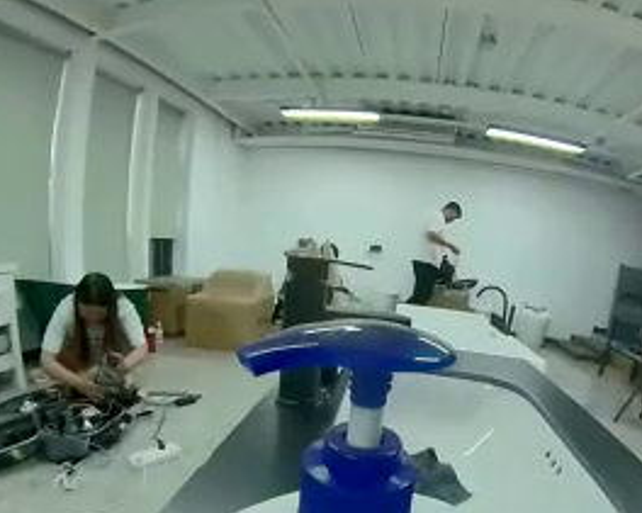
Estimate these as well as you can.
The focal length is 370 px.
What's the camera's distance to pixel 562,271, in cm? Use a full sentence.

The z-distance from the camera to pixel 562,271 is 445.0 cm.

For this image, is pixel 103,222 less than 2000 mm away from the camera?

No.

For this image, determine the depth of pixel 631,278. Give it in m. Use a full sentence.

From where the picture was taken, pixel 631,278 is about 3.980 m away.

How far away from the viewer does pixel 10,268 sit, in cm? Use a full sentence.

In this image, the depth of pixel 10,268 is roughly 199.6 cm.

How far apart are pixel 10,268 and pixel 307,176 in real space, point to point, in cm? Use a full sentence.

As the crow flies, pixel 10,268 to pixel 307,176 is 381.8 cm.

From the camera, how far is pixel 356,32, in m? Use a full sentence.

Pixel 356,32 is at a depth of 3.185 m.

